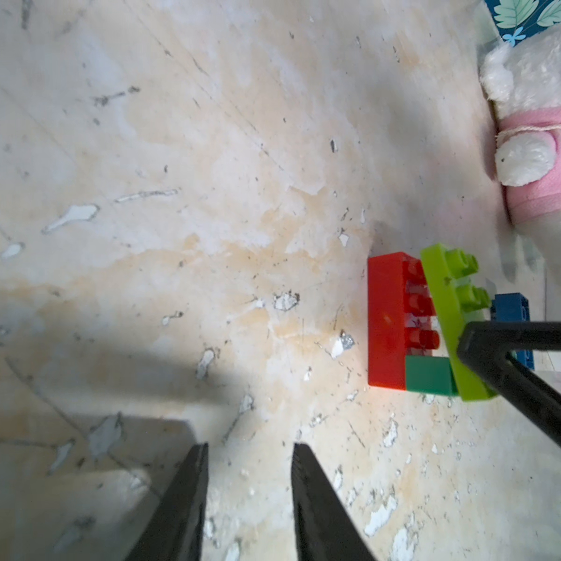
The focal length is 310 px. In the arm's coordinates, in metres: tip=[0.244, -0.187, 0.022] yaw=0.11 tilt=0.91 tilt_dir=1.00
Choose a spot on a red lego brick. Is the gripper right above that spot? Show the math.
Red lego brick: at (398, 289)
Going straight down, the gripper lands at: (254, 459)
Gap right in the picture: about 0.088 m
Gap up in the picture: about 0.058 m
Picture right, in the arm's axes = (cos(yaw), sin(yaw)) = (cos(0.11), sin(0.11)) = (0.994, 0.110)
Picture up, in the arm's axes = (-sin(yaw), cos(yaw)) = (-0.110, 0.994)
Move = gap right * picture right + gap up * picture up = 0.088 * (0.994, 0.110) + 0.058 * (-0.110, 0.994) = (0.081, 0.067) m
Target = tip + move = (0.244, -0.187) + (0.081, 0.067) = (0.325, -0.120) m
Distance to move = sqrt(0.081^2 + 0.067^2) = 0.105 m
Lined up (within 0.02 m)? 0.105 >= 0.02, so no
